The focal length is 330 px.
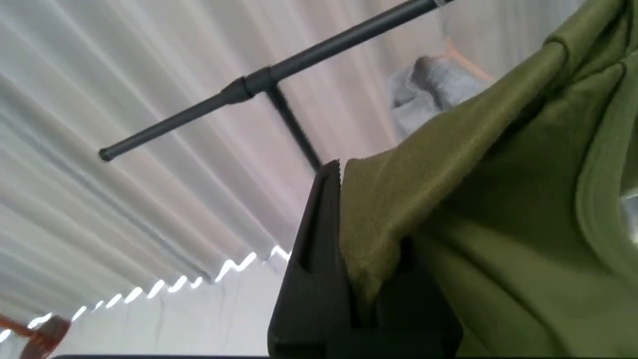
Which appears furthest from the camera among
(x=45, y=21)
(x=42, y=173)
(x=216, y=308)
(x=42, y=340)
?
(x=42, y=340)

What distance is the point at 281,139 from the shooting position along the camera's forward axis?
4.414ft

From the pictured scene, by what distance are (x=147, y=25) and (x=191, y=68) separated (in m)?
0.184

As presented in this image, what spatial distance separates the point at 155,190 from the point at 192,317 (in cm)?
75.3

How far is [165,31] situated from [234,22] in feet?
0.780

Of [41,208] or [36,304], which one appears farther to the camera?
[36,304]

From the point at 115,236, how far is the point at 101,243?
0.388ft

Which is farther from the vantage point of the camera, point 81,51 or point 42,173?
point 42,173

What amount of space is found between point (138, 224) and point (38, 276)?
0.911m

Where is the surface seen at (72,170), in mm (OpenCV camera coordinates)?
(-1076, -54, 1411)

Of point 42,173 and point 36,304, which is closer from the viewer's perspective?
point 42,173

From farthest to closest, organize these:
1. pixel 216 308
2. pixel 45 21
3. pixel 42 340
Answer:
1. pixel 42 340
2. pixel 216 308
3. pixel 45 21

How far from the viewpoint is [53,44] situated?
42.98 inches

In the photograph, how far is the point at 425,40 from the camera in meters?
1.058

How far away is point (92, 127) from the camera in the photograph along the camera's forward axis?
1.290 metres

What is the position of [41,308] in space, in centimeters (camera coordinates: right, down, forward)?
(-188.4, 86.7, 219.7)

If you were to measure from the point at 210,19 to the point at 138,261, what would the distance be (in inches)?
55.84

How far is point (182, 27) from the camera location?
3.460ft

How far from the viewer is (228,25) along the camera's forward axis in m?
1.046

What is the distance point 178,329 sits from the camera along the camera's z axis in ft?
5.711

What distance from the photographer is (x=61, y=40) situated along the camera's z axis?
1.082 metres

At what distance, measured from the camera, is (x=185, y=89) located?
3.942 feet

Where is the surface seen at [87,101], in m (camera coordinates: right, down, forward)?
(-0.875, -0.310, 1.222)
